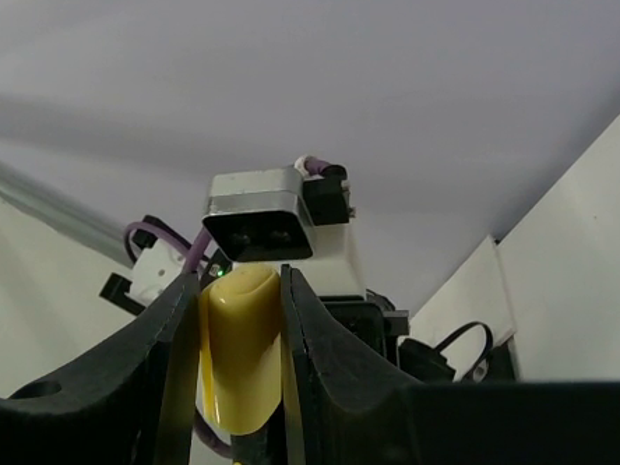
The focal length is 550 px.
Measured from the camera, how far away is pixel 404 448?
0.117ft

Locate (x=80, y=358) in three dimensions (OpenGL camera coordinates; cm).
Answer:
(-3.7, -2.0, -8.5)

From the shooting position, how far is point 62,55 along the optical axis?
0.645 meters

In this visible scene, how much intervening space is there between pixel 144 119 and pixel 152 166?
6.9 cm

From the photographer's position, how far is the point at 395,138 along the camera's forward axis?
681mm

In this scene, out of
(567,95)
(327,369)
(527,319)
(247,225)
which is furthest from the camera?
(567,95)

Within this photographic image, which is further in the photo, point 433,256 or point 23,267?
point 23,267

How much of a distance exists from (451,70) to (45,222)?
1.908 ft

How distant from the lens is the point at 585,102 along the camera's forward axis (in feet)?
2.066

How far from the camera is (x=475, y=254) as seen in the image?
747 mm

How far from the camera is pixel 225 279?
135 mm

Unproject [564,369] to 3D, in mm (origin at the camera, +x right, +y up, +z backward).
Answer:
(215, -116, -491)

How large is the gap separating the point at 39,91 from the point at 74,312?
42.0 cm

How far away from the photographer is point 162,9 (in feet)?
1.984

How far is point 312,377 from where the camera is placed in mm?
80

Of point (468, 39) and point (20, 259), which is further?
point (20, 259)

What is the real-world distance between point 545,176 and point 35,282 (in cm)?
79.7

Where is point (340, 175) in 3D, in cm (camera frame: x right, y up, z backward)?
(1.2, 2.4, -23.4)

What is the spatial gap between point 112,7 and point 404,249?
481 millimetres

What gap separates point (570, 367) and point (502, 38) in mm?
343

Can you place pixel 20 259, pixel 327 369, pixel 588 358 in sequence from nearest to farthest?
pixel 327 369
pixel 588 358
pixel 20 259

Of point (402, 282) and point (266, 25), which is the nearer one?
point (266, 25)

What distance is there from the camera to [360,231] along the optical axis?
761mm
